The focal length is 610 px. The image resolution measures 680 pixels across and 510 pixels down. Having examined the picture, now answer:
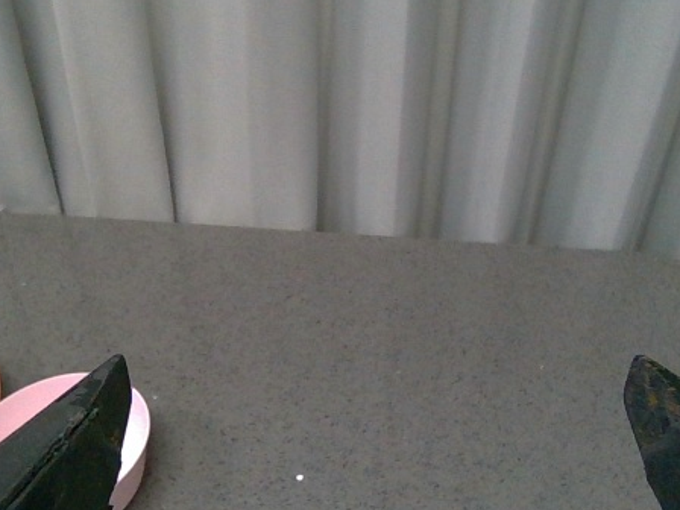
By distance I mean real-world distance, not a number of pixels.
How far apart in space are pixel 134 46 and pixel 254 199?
21.3 cm

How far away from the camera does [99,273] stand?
0.64 metres

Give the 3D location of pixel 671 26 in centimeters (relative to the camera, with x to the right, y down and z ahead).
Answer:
(32.1, -22.2, 58.7)

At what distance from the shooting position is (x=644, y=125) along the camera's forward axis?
2.108 feet

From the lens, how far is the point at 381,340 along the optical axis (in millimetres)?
562

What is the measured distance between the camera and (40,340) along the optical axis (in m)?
0.55

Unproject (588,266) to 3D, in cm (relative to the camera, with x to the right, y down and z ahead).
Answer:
(27.7, 1.2, 68.7)

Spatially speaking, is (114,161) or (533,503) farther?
(114,161)

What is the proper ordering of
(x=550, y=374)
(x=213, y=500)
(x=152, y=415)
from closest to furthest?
1. (x=213, y=500)
2. (x=152, y=415)
3. (x=550, y=374)

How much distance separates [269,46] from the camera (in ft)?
1.99

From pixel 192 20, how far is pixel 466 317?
0.41m

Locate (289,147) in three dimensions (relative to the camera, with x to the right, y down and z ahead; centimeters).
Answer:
(-5.7, -11.9, 66.9)

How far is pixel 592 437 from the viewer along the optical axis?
47.4 cm

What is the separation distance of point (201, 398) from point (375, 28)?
1.292 ft

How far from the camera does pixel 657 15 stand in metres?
0.59

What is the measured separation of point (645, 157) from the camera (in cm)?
66.6

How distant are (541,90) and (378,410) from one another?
38.2cm

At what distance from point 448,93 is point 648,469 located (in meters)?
0.61

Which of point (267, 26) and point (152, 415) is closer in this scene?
point (152, 415)

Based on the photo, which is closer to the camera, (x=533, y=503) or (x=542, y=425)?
(x=533, y=503)

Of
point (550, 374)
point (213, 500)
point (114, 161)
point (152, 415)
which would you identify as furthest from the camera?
point (114, 161)

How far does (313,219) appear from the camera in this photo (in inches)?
28.47

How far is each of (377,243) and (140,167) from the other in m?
0.29
